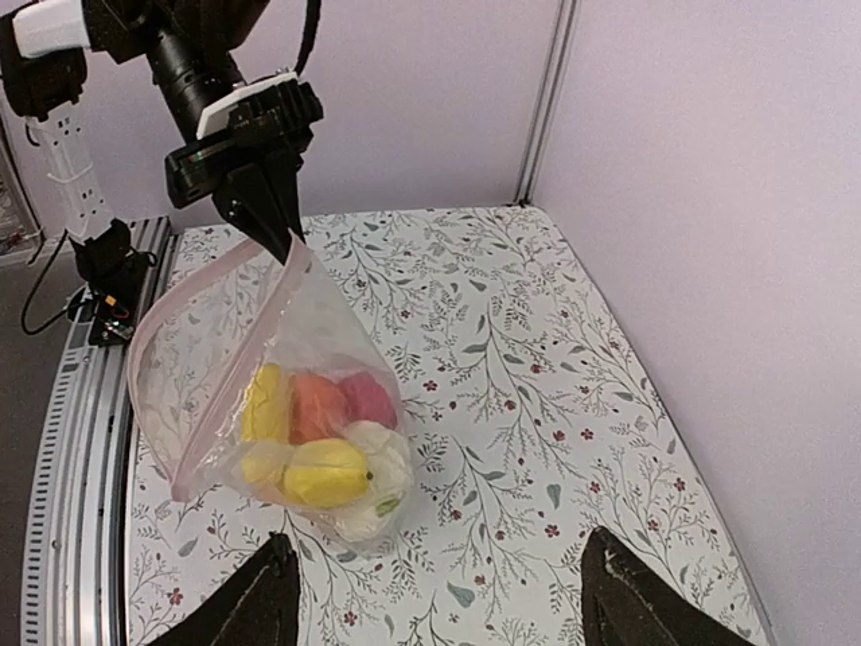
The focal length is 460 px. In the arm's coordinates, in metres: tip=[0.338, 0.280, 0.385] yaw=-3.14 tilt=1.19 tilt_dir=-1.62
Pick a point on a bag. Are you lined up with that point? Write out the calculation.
Bag: at (256, 349)
Where the gripper would land if it went straight down: (392, 639)
Gap right in the image ≈ -0.087 m
Gap up in the image ≈ 0.126 m
Image right, in the arm's axes = (cos(yaw), sin(yaw)) = (cos(-3.14), sin(-3.14)) = (-1.000, -0.002)
Image up, in the arm's axes = (-sin(yaw), cos(yaw)) = (0.002, -1.000)
Move = gap right · image right + gap up · image up = -0.087 · (-1.000, -0.002) + 0.126 · (0.002, -1.000) = (0.087, -0.126) m
Target = tip + move = (0.338, 0.280) + (0.087, -0.126) = (0.425, 0.154) m
Distance to move = √(0.087² + (-0.126)²) = 0.153 m
Lined up (within 0.02 m)? 0.153 ≥ 0.02, so no
